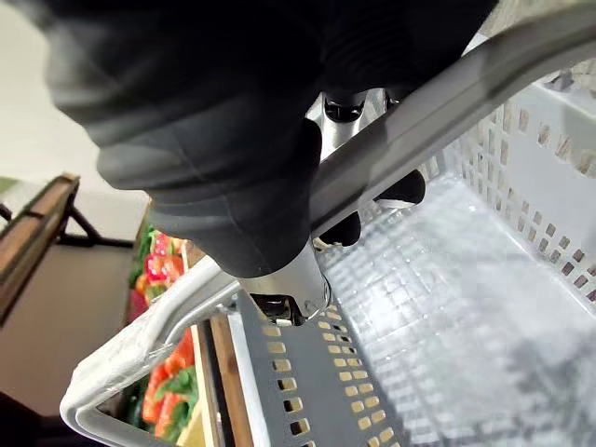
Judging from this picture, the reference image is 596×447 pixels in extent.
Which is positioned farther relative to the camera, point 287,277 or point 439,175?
point 439,175

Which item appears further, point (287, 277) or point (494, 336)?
point (494, 336)

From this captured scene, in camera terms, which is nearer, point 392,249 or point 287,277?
point 287,277

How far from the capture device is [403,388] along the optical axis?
29.6 cm

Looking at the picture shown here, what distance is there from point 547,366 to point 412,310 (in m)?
0.119

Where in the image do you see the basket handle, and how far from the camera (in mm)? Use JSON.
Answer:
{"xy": [446, 92], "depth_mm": 77}

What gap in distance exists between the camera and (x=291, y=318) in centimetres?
10.3

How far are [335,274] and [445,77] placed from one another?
1.068 ft

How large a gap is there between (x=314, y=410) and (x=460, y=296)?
7.46 inches

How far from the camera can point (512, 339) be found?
262 mm

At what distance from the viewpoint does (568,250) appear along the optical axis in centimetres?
22.6

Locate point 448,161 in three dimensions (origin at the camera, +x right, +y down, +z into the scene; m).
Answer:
(0.194, -0.089, 0.348)

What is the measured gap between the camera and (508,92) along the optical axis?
7.7 cm

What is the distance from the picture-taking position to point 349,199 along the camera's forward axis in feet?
0.291

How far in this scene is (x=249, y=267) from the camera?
3.12 inches

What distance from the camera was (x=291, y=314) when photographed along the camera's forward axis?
0.331 ft

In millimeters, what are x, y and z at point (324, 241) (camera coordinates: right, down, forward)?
(15, 4, 127)

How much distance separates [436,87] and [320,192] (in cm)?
4.2
